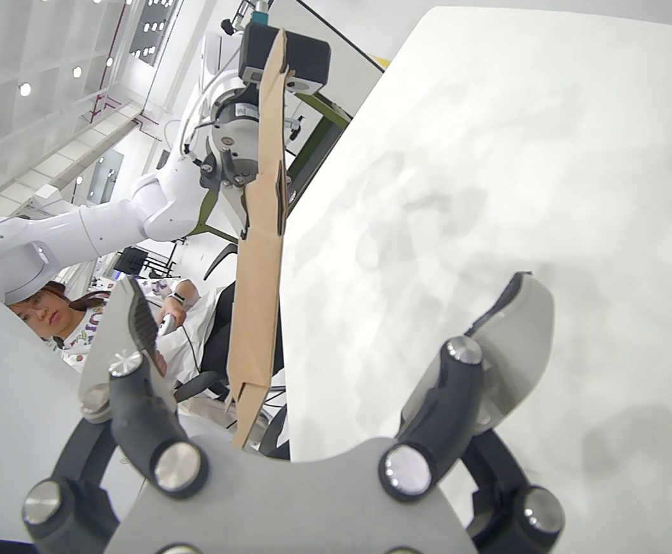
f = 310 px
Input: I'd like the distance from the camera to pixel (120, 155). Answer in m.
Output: 5.195 m
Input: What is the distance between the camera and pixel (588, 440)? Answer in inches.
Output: 7.6 in
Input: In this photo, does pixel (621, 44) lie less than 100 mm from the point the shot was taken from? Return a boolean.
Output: False
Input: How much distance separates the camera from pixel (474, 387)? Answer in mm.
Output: 74 mm
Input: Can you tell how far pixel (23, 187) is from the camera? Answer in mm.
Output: 4155 mm
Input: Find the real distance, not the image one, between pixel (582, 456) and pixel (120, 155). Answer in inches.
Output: 277.3 in
